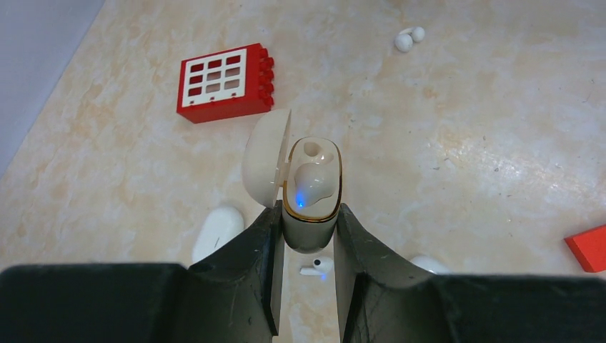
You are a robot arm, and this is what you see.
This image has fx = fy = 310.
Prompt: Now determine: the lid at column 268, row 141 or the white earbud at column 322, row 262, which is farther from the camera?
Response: white earbud

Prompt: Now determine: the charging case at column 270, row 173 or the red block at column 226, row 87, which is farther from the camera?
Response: red block

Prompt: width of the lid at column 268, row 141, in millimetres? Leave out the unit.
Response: 15

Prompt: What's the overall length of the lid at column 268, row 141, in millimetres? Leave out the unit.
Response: 38

